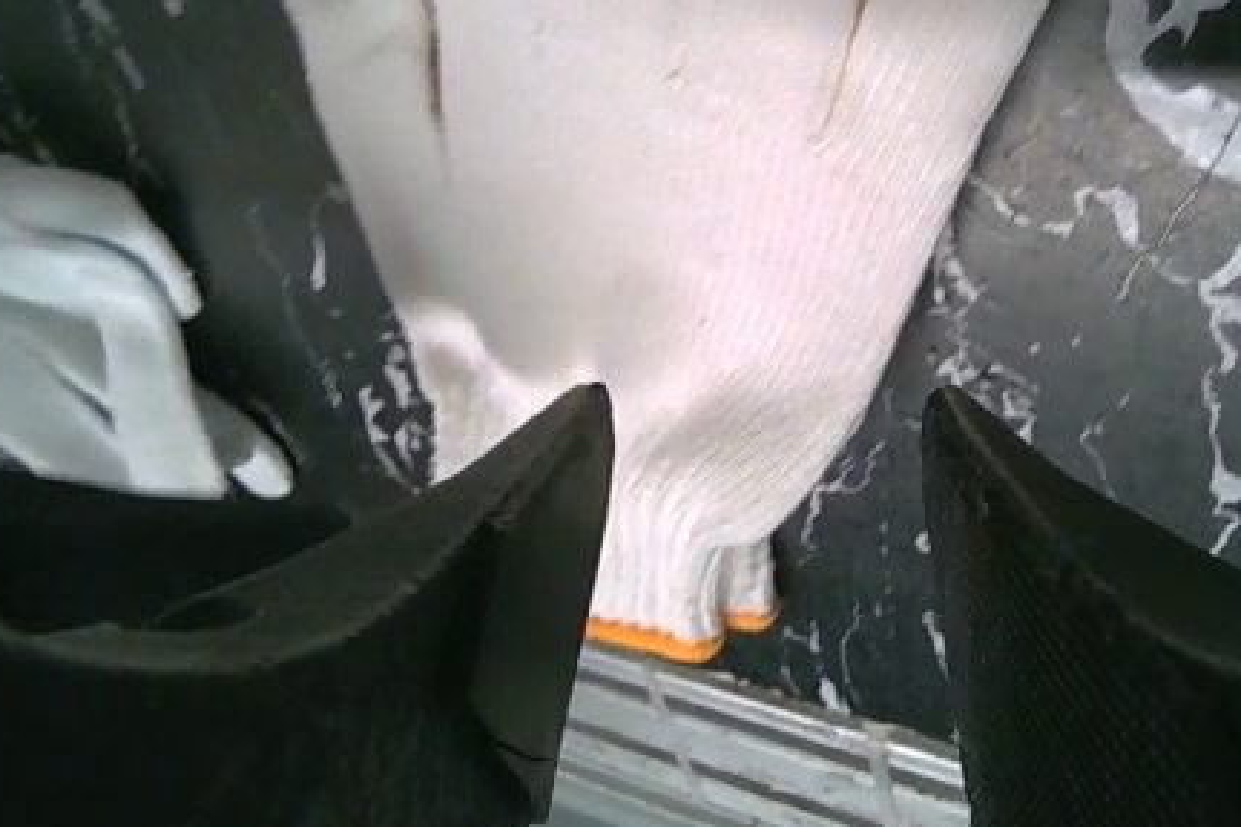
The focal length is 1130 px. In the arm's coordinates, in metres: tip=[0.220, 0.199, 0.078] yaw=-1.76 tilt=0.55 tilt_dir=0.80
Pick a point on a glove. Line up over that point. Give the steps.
Glove: pixel (699, 139)
Where the gripper would land: (913, 231)
Gap right in the picture: about -0.040 m
Gap up in the picture: about 0.009 m
Picture right, in the arm's axes = (cos(yaw), sin(yaw)) = (cos(-1.76), sin(-1.76)) = (-0.188, -0.982)
Picture up, in the arm's axes = (-sin(yaw), cos(yaw)) = (0.982, -0.188)
Move = gap right * picture right + gap up * picture up = -0.040 * (-0.188, -0.982) + 0.009 * (0.982, -0.188) = (0.016, 0.038) m
Target = tip + move = (0.220, 0.199) + (0.016, 0.038) = (0.236, 0.237) m
Distance to move = sqrt(0.016^2 + 0.038^2) = 0.041 m
Lined up before the move (within 0.02 m)? 0.041 >= 0.02, so no
